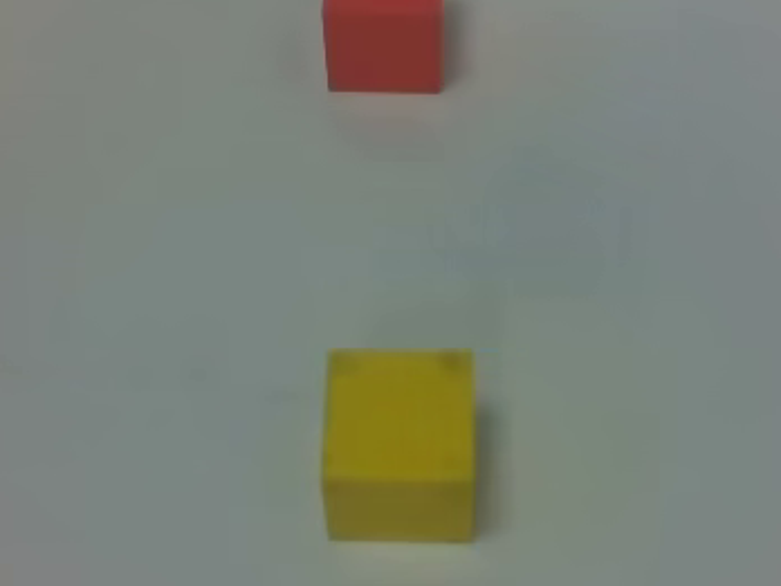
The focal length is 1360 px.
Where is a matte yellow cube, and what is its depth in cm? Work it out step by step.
Position in the image: (400, 425)
Edges: (399, 351), (399, 539)
Size in the image = 539 − 351 = 188 px
Real size ≈ 5.2 cm
Depth = focal length × real size / size in the image = 1360 × 5.2 / 188 = 37.6 cm
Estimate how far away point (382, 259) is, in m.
0.438
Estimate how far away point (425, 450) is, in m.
0.352
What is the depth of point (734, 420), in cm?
40.0
